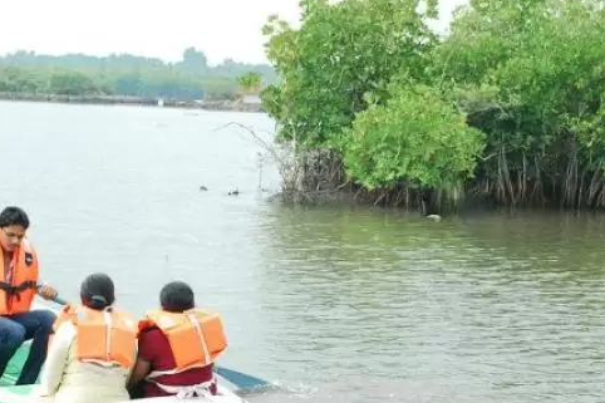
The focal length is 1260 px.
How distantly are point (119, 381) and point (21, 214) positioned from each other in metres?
2.38

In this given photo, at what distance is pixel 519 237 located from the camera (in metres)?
29.1

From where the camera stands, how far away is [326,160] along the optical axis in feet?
122

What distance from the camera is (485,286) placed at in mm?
21666

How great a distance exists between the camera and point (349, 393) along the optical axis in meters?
13.8

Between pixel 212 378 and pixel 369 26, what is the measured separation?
25236 millimetres

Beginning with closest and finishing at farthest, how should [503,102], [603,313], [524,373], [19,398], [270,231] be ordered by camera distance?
[19,398] < [524,373] < [603,313] < [270,231] < [503,102]

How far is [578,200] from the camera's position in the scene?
37.1 m

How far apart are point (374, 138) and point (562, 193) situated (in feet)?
25.0

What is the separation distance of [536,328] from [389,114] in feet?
50.1

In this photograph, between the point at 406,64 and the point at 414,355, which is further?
the point at 406,64

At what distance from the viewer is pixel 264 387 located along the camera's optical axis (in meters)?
13.7

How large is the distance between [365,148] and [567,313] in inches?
573

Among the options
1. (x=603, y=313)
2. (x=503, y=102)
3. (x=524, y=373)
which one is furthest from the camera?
(x=503, y=102)

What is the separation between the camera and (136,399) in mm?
11089

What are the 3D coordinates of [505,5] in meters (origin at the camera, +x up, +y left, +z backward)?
(5.85, -6.07, -37.95)

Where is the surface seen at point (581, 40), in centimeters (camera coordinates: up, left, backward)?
(445, -773, -3496)

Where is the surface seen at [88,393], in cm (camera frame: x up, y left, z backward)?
(-167, 185, -1096)

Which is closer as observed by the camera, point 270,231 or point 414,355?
point 414,355

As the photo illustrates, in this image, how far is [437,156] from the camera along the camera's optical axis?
108 ft

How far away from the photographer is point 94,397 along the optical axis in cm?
1098

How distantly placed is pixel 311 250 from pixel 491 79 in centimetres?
1122

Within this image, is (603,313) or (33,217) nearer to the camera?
(603,313)
